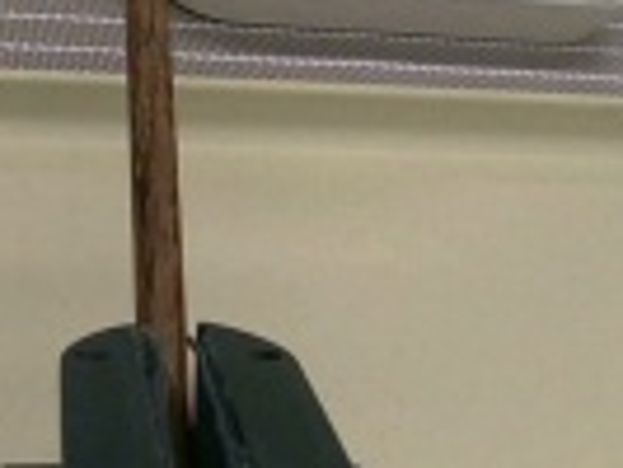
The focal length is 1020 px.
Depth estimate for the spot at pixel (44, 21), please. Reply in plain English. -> The spot at pixel (44, 21) sits 25.1 cm from the camera.
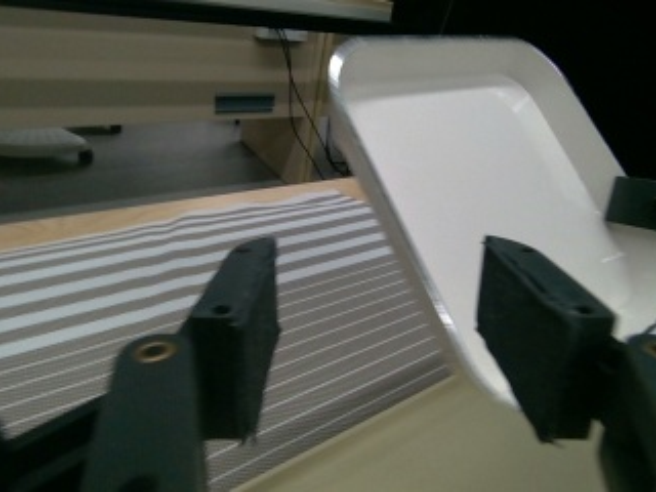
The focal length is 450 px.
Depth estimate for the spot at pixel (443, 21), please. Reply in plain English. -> The spot at pixel (443, 21) sits 128.9 cm from the camera.
